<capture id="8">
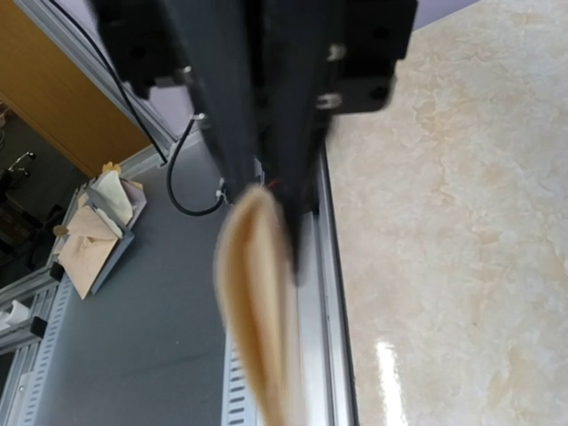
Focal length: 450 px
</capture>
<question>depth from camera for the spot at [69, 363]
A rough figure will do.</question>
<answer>587 mm</answer>
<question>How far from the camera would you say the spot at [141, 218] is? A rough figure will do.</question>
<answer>713 mm</answer>
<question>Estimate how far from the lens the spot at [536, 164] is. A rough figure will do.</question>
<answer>387 mm</answer>
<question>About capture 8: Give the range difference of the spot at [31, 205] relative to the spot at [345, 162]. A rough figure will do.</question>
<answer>3029 mm</answer>
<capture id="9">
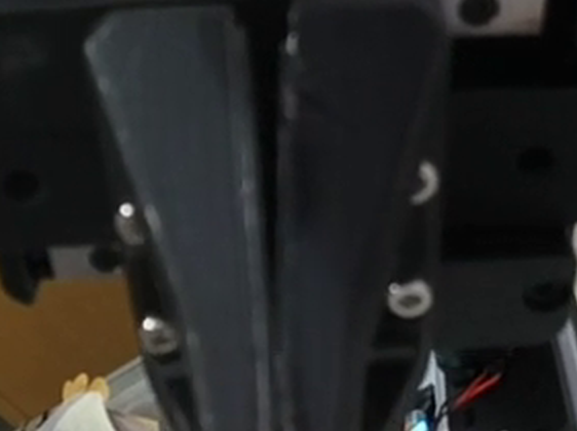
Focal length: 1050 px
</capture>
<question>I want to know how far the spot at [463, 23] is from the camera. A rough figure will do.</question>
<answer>152 mm</answer>
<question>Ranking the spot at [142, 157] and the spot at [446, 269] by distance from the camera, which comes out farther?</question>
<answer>The spot at [446, 269]</answer>
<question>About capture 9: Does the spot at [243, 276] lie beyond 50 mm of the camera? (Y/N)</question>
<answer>Y</answer>
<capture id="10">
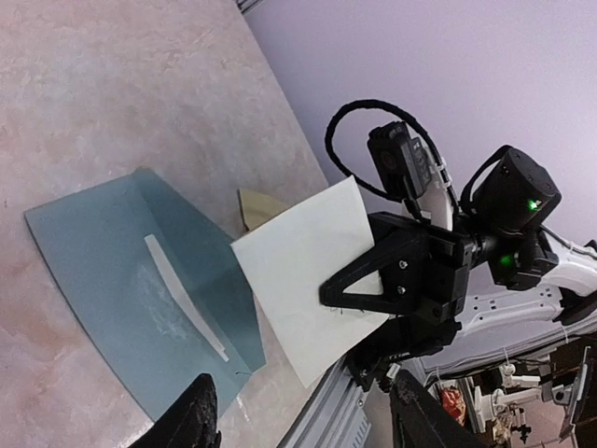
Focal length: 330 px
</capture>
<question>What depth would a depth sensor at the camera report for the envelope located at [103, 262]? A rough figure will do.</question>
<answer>221 mm</answer>
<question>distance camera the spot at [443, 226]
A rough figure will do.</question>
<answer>230 mm</answer>
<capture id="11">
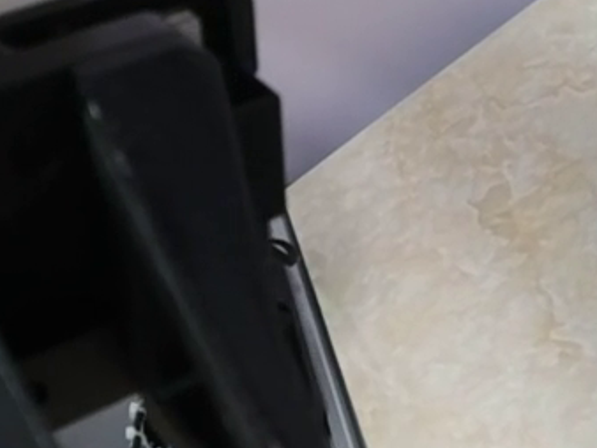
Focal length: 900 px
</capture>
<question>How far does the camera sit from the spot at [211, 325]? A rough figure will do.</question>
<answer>102 mm</answer>
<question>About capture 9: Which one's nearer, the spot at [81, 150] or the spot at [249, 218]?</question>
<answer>The spot at [249, 218]</answer>
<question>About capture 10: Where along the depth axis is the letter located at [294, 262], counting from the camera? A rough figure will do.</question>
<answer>190 mm</answer>
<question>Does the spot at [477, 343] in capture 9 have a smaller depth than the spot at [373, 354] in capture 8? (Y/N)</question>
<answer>Y</answer>
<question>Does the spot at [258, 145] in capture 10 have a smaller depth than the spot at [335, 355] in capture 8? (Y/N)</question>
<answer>N</answer>
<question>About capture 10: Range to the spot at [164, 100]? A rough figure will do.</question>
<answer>339 mm</answer>
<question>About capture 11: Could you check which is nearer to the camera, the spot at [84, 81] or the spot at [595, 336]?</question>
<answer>The spot at [84, 81]</answer>
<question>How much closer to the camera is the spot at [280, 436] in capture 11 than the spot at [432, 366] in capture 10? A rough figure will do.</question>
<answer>616 mm</answer>
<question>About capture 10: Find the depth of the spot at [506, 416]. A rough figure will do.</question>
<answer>2477 mm</answer>
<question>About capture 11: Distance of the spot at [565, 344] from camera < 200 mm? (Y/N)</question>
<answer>N</answer>
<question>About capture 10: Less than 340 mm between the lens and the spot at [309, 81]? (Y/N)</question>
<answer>N</answer>
